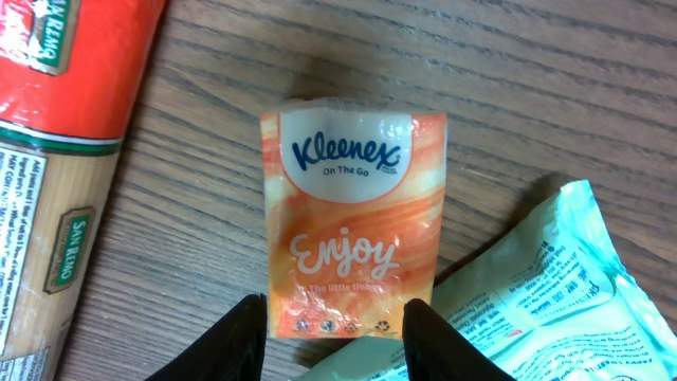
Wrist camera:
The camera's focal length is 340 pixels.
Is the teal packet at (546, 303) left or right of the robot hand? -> right
